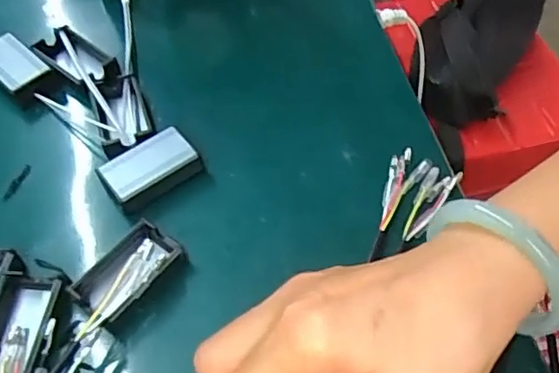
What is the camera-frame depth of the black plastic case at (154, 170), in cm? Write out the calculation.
Opposite edges: (107, 190), (192, 145)
True size parallel to the image plane ~ 5.4 cm
Apparent size = sqrt((192 - 107)**2 + (190 - 145)**2) = 96 px
Focal length ~ 610 px
Distance from the camera = focal length * true size / apparent size = 610 * 5.4 / 96 = 34.3 cm
